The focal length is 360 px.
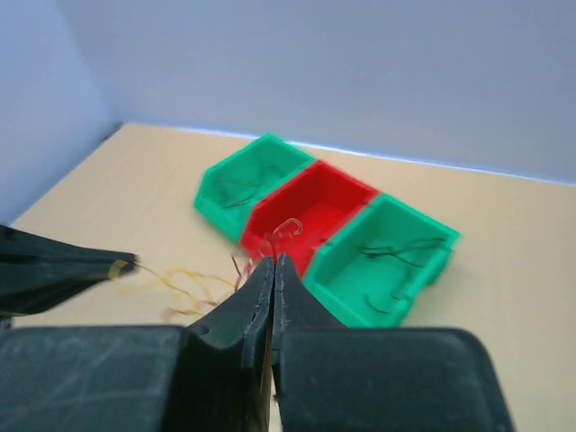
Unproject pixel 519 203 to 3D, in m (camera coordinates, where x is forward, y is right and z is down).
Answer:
(0.575, 0.375, -0.024)

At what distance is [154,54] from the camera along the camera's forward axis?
696mm

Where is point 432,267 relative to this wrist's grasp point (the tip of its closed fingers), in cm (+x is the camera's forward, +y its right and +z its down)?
(26.0, 17.0, 3.7)

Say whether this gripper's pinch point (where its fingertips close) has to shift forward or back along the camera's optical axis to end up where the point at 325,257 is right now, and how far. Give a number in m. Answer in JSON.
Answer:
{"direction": "forward", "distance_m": 0.293}

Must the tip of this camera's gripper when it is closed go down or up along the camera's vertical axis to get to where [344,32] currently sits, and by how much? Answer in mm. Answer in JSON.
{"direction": "up", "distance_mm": 308}

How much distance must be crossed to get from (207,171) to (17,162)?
0.407 metres

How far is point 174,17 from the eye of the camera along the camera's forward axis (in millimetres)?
625

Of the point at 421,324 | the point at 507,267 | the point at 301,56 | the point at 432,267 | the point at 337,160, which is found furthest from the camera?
the point at 337,160

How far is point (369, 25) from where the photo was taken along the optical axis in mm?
531

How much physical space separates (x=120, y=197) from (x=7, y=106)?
10.28 inches

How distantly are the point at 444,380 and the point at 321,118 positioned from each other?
0.680 metres

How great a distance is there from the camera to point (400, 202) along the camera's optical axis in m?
0.484

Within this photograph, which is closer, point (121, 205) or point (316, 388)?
point (316, 388)

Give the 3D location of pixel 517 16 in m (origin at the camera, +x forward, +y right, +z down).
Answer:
(0.463, 0.299, -0.266)

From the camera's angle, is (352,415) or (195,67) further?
(195,67)

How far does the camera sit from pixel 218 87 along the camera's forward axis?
27.72 inches

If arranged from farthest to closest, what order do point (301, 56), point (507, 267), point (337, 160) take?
point (337, 160), point (301, 56), point (507, 267)

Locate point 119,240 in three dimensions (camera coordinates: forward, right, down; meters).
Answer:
(0.577, -0.278, 0.036)

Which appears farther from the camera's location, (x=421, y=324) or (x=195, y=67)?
(x=195, y=67)

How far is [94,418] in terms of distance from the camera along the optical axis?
0.029m

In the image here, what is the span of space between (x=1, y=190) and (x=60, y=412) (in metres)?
0.814

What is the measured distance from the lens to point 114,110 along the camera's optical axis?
0.848 m

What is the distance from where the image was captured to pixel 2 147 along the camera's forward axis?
2.110 ft

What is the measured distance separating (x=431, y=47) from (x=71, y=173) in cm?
69.9

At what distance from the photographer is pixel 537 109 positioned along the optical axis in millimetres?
536

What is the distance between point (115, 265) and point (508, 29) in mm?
557

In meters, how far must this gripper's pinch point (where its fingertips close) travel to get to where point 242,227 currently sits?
0.371
